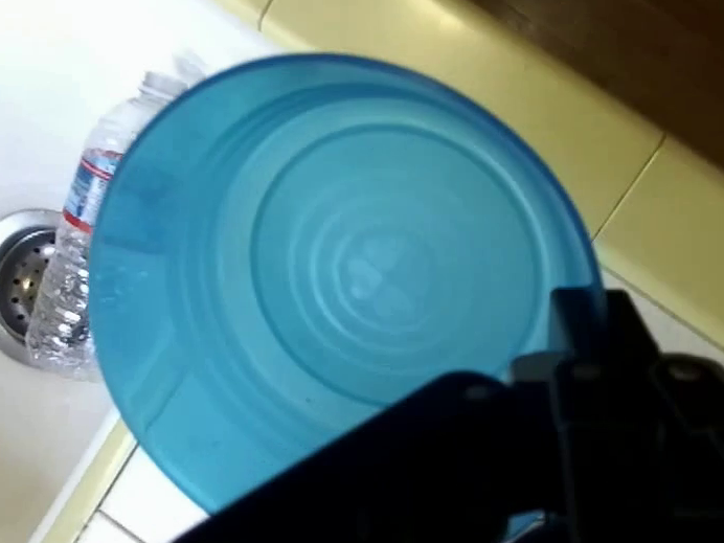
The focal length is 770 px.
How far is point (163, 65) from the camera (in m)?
0.466
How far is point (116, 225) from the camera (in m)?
0.191
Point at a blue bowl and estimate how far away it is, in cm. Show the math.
Position in the image: (340, 239)
Endpoints: (97, 348), (527, 147)
Apparent size = sqrt((527 - 97)^2 + (348 - 147)^2) = 475 px
Actual size: about 12.1 cm
Distance from the camera = focal length * actual size / apparent size = 770 * 12.1 / 475 = 19.6 cm
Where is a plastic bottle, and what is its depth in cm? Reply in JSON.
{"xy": [61, 348], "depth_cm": 47.1}
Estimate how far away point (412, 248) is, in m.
0.196
